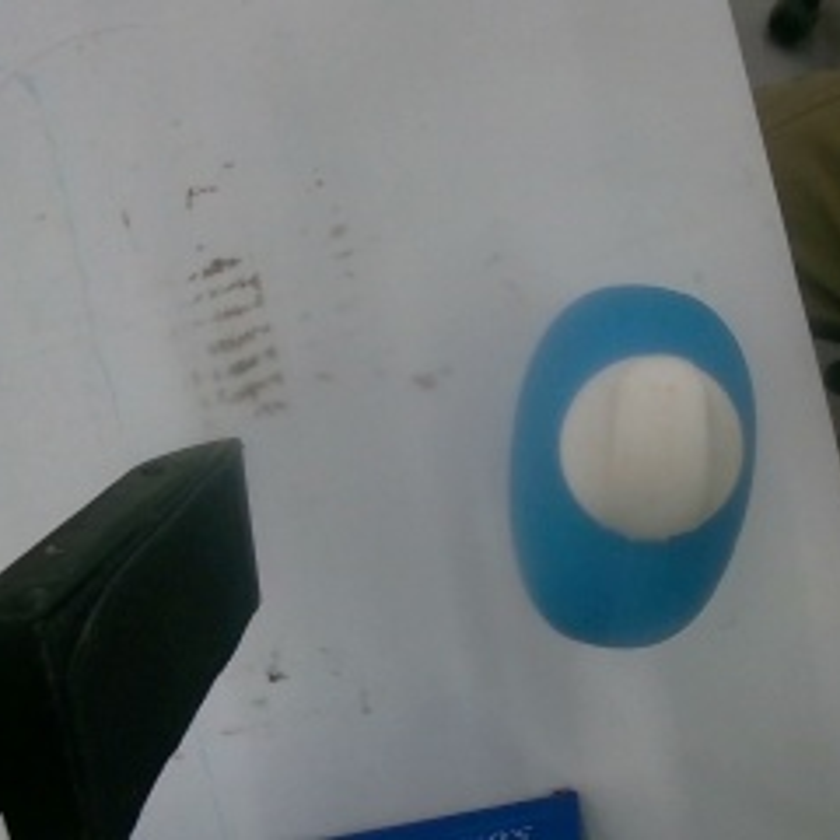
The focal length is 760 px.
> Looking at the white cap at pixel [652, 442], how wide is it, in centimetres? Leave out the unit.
3.2
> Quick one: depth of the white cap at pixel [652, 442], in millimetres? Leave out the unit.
129
